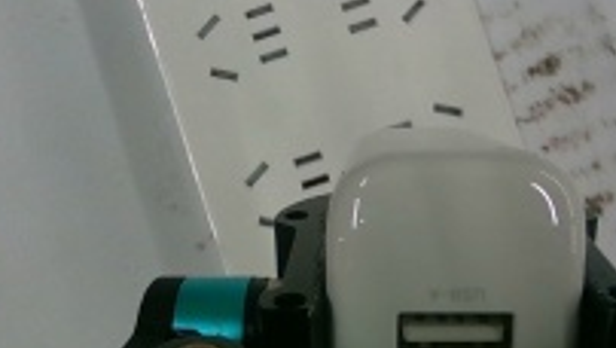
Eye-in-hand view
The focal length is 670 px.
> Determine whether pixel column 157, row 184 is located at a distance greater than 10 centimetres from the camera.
Yes
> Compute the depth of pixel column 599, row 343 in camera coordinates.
7.6 centimetres from the camera.
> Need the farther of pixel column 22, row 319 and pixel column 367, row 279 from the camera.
Pixel column 22, row 319, I'd say.
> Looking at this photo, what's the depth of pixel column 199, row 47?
Maybe 18.3 centimetres.
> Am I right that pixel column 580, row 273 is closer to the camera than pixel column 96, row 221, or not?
Yes
